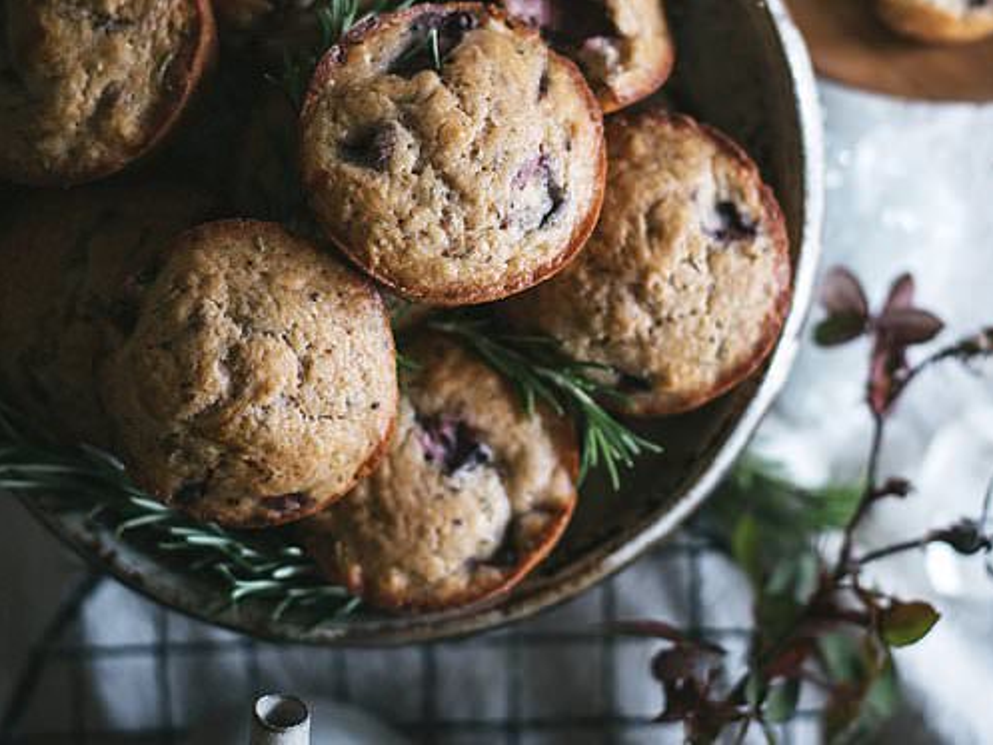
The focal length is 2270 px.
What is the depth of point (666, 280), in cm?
54.0
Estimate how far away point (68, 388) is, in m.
0.530
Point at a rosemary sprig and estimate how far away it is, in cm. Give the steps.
Location: (558, 390)
Edge pixels: (448, 314), (658, 452)
Size in pixels = sqrt((658 - 448)**2 + (452 - 314)**2) = 251 px
True size ~ 6.1 cm
Depth = focal length * true size / size in pixels = 2270 * 6.1 / 251 = 55.2 cm
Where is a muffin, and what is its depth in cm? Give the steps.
Location: (252, 376)
Edge pixels: (236, 524), (268, 224)
Size in pixels = sqrt((268 - 236)**2 + (524 - 224)**2) = 302 px
True size ~ 6.7 cm
Depth = focal length * true size / size in pixels = 2270 * 6.7 / 302 = 50.4 cm
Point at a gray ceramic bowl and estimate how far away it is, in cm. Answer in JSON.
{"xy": [706, 82], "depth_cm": 57.6}
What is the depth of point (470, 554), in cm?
54.8
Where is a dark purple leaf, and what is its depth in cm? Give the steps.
Location: (884, 374)
Edge pixels: (880, 416), (888, 338)
Size in pixels = sqrt((888 - 880)**2 + (416 - 338)**2) = 78 px
True size ~ 2.1 cm
Depth = focal length * true size / size in pixels = 2270 * 2.1 / 78 = 61.1 cm
